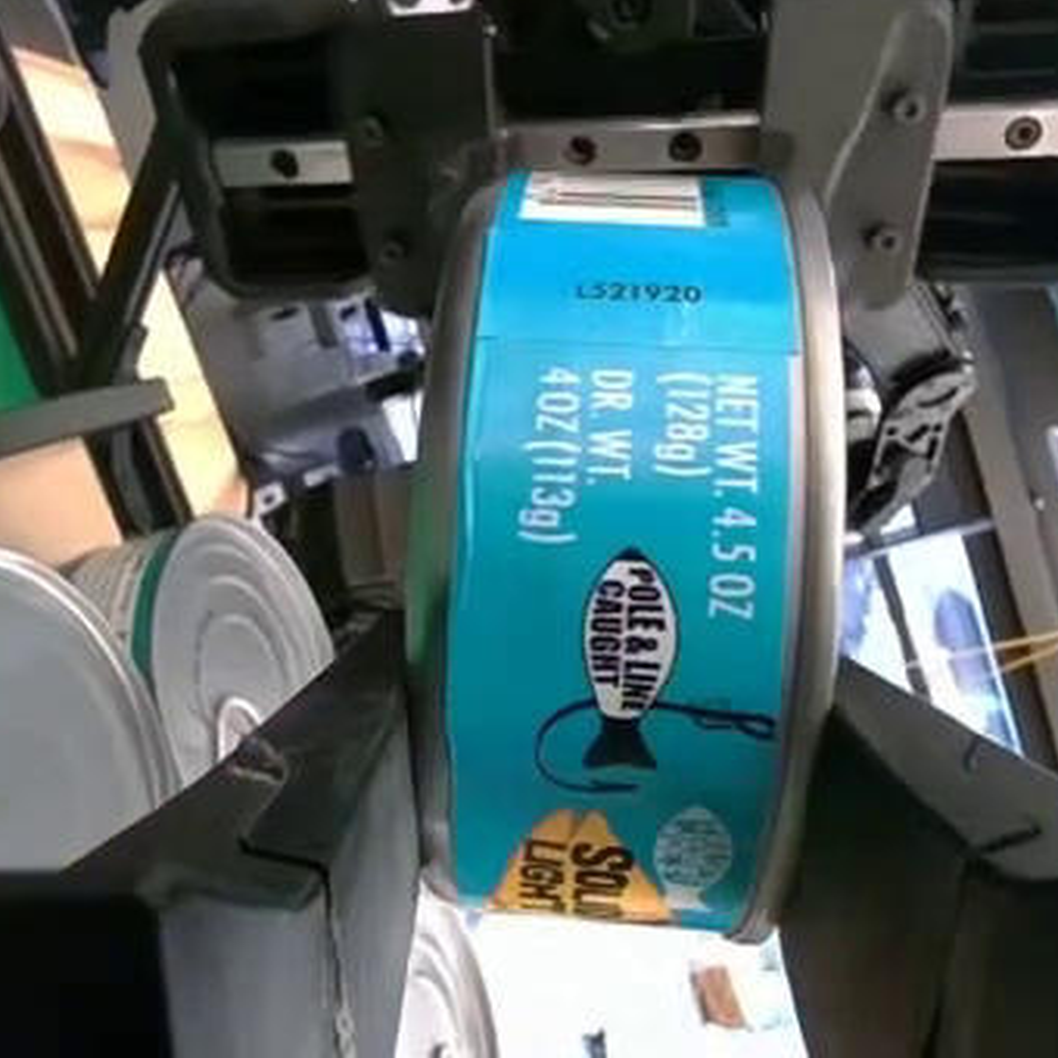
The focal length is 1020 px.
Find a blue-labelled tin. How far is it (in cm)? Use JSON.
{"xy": [627, 530], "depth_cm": 8.2}
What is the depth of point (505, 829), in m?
0.09
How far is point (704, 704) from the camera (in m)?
0.08
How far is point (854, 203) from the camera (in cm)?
18.3
